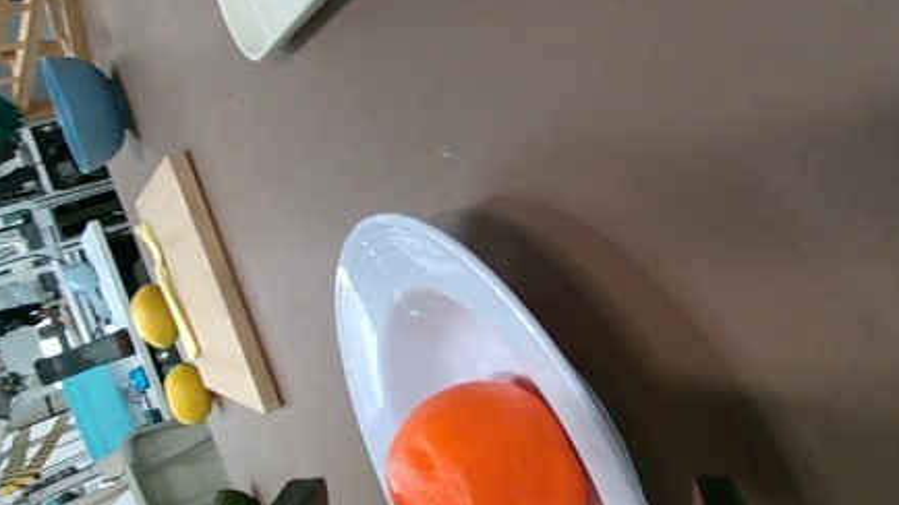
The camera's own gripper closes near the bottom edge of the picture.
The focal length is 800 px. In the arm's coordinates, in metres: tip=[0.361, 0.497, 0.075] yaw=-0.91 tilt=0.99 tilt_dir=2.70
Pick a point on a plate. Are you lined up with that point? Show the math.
Plate: at (427, 321)
Where the gripper would land if lowered straight down: (757, 359)
Gap right in the image ≈ -0.141 m
Gap up in the image ≈ -0.061 m (as if seen from straight overhead; perspective puts the point's pixel above the landing spot)
Image right, in the arm's axes = (cos(yaw), sin(yaw)) = (cos(-0.91), sin(-0.91)) = (0.614, -0.790)
Image up, in the arm's axes = (-sin(yaw), cos(yaw)) = (0.790, 0.614)
Move = gap right · image right + gap up · image up = -0.141 · (0.614, -0.790) + (-0.061) · (0.790, 0.614) = (-0.135, 0.074) m
Target = tip + move = (0.361, 0.497) + (-0.135, 0.074) = (0.226, 0.571) m
Length of the move = √((-0.135)² + 0.074²) = 0.154 m
Lined up (within 0.02 m)? 0.154 ≥ 0.02, so no
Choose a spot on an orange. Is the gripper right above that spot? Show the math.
Orange: at (483, 468)
Where the gripper would land if lowered straight down: (757, 359)
Gap right in the image ≈ -0.062 m
Gap up in the image ≈ -0.061 m
Image right, in the arm's axes = (cos(yaw), sin(yaw)) = (cos(-0.91), sin(-0.91)) = (0.614, -0.790)
Image up, in the arm's axes = (-sin(yaw), cos(yaw)) = (0.790, 0.614)
Move = gap right · image right + gap up · image up = -0.062 · (0.614, -0.790) + (-0.061) · (0.790, 0.614) = (-0.086, 0.012) m
Target = tip + move = (0.361, 0.497) + (-0.086, 0.012) = (0.275, 0.509) m
Length of the move = √((-0.086)² + 0.012²) = 0.087 m
Lined up (within 0.02 m)? 0.087 ≥ 0.02, so no
